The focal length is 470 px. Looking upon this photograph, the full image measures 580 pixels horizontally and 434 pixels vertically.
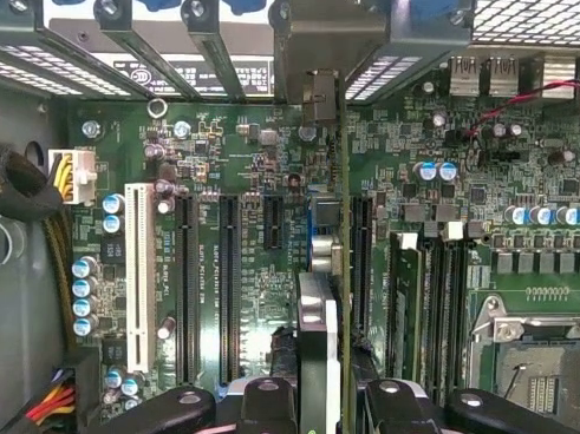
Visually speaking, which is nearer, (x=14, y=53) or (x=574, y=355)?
(x=14, y=53)

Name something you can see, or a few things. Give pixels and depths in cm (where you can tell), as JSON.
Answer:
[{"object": "CPU socket", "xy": [539, 361], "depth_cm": 23.0}, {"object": "motherboard", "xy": [252, 153], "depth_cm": 21.8}, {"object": "gpu", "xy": [318, 331]}]

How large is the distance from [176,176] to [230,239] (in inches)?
1.55

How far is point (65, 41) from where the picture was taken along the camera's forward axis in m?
0.12

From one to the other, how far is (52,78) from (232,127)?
79 mm

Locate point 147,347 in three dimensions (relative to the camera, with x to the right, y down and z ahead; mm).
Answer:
(-65, 59, 212)

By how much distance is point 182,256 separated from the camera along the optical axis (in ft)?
0.72

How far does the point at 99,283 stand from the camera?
22.1 cm

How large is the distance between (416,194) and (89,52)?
15.3cm

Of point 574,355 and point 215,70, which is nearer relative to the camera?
point 215,70

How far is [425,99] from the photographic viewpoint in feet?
0.71

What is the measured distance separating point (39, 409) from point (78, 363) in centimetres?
2.5

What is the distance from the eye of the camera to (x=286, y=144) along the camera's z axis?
0.22 m

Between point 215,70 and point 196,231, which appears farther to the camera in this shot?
point 196,231

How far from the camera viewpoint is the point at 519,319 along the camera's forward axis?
22.5 cm

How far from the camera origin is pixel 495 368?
23.0cm

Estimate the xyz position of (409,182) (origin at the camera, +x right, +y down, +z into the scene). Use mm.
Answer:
(57, -17, 221)

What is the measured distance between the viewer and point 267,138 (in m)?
0.21
